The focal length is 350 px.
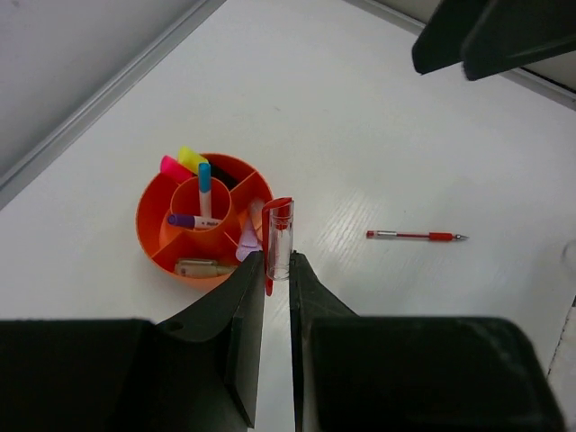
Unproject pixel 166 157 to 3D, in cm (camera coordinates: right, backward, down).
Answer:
(-13.7, -38.6, -6.5)

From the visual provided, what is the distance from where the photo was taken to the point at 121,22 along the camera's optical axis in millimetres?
559

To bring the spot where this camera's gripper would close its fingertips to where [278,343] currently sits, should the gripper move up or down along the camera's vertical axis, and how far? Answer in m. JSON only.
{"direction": "down", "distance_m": 0.133}

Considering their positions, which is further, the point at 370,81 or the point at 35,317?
the point at 370,81

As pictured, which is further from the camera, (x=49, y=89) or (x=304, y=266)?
(x=49, y=89)

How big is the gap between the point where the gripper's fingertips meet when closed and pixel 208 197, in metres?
0.243

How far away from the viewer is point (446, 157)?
52.4cm

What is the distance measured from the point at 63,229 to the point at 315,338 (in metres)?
0.529

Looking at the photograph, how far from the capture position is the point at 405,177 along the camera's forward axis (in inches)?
20.04

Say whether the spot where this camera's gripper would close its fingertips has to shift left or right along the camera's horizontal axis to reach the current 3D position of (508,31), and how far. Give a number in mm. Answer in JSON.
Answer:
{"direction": "right", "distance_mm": 75}

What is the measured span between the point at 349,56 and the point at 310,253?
35.2 centimetres

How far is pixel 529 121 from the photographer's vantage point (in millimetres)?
553

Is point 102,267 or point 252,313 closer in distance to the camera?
point 252,313

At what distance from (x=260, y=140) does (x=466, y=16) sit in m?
0.386

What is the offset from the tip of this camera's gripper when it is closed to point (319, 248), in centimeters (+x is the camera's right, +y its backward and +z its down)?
(4.4, -31.7, 2.4)

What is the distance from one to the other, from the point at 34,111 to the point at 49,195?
13.7 cm

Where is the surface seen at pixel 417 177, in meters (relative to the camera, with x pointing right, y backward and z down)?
(0.182, -0.510, -0.056)

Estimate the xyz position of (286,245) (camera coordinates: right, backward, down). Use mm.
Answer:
(-2, -143, 12)

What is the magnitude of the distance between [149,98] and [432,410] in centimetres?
60.6

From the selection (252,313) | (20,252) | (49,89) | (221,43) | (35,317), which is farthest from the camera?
(221,43)

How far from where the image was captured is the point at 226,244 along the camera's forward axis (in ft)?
1.290

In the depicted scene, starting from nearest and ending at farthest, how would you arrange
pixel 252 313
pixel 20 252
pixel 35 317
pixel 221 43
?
pixel 252 313 < pixel 35 317 < pixel 20 252 < pixel 221 43

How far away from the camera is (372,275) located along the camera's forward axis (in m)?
0.455

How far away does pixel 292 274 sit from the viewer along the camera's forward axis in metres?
0.114

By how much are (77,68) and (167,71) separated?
132 millimetres

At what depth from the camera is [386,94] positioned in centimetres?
56.5

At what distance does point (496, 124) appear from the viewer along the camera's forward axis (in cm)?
54.9
